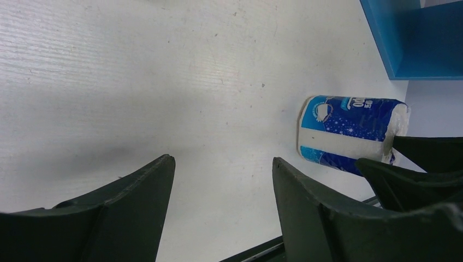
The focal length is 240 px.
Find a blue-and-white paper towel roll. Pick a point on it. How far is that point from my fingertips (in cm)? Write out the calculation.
Where the fingertips would meet: at (221, 160), depth ≈ 14.9 cm
Blue-and-white paper towel roll: at (349, 125), depth ≈ 28.7 cm
Forward = object depth - fingertip depth = 28.7 - 14.9 = 13.8 cm
Right of the fingertips ≈ 15.1 cm
Down from the fingertips ≈ -2.7 cm
Distance = √(forward² + right² + down²) = √(13.8² + 15.1² + (-2.7)²) = 20.6 cm
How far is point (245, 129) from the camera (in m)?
0.283
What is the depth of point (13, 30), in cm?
14.4
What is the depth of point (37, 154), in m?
0.162
